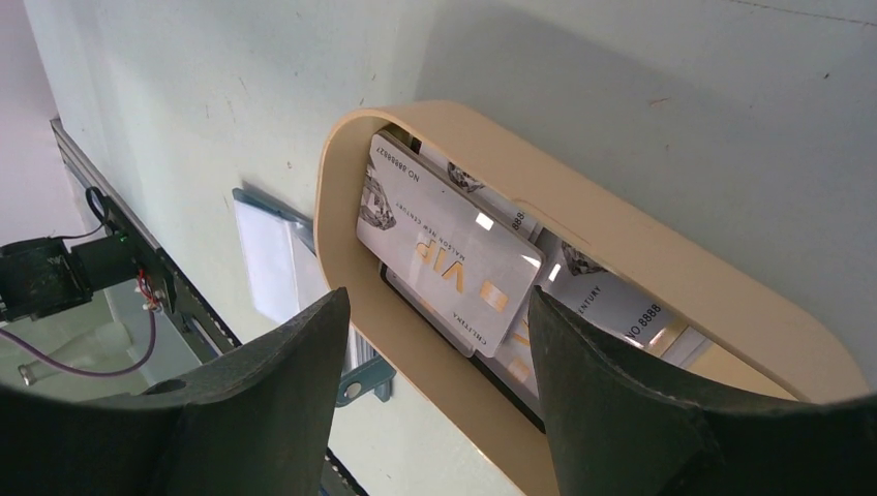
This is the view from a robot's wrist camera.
Input: To turn away from the beige tray at pixel (768, 335), should the wrist camera pan left or right?
Output: Left
Input: Assuming grippers parked at each side edge of the image and the closer one picks things up, will the left gripper pick up the beige tray at pixel (768, 335)?
Output: No
